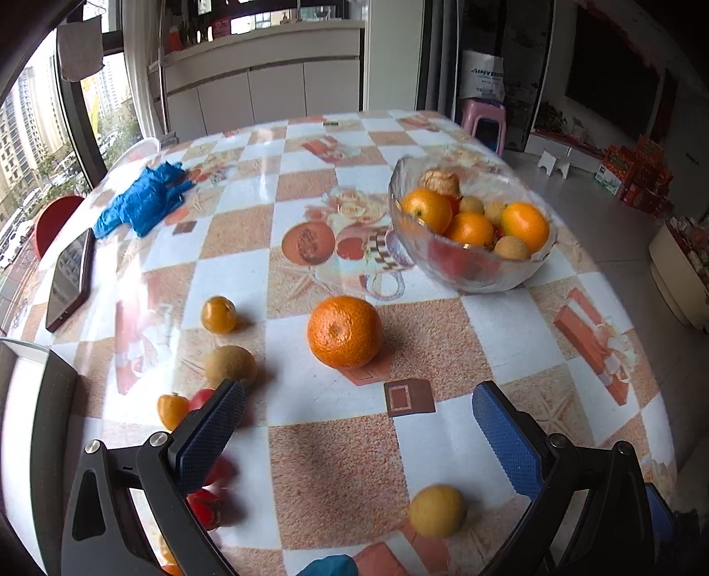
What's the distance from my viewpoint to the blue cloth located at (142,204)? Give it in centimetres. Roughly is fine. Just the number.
22

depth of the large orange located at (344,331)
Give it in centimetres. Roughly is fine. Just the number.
13

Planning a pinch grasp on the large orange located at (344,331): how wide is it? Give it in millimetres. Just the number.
38

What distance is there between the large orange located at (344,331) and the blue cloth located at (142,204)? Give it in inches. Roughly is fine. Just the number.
11

